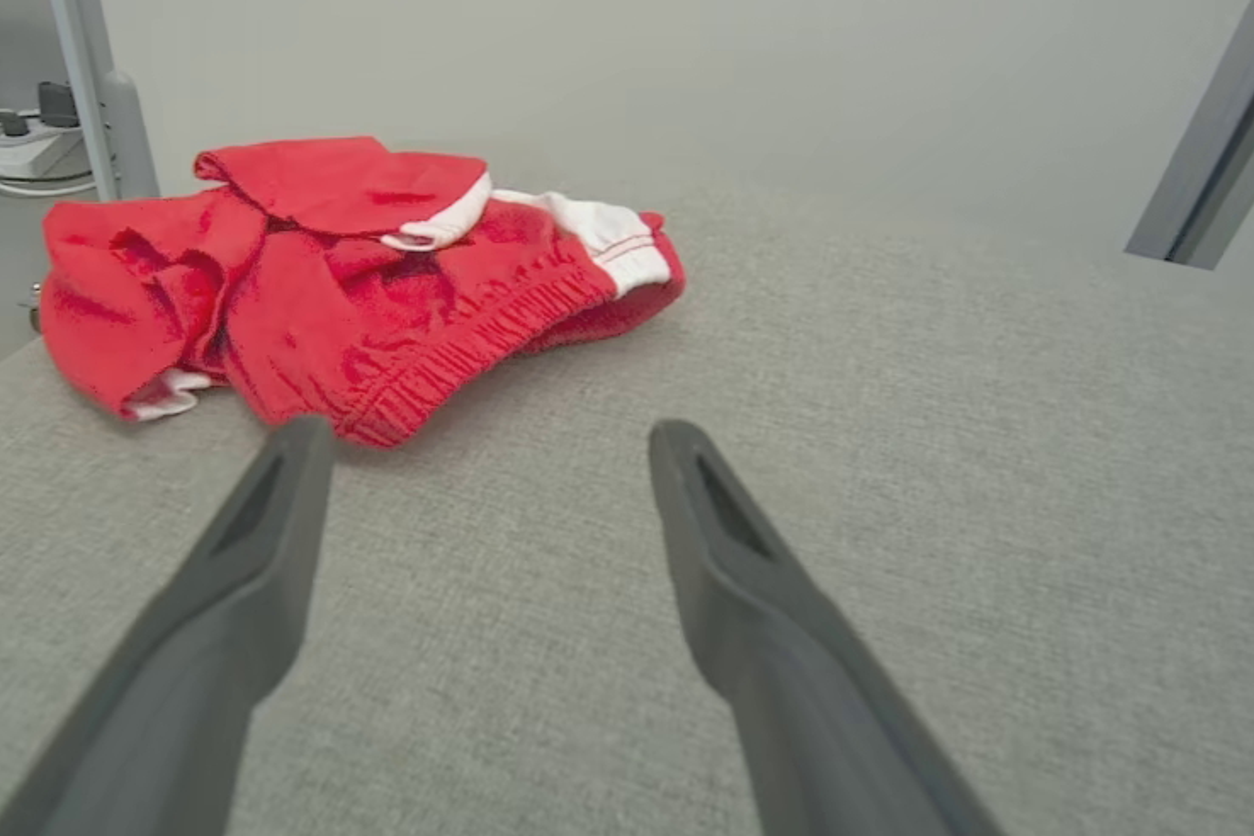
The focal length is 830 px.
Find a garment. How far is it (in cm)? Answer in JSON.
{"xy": [332, 286], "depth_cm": 26.5}
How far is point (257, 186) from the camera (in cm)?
35.0
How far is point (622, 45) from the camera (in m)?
0.70
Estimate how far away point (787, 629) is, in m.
0.07
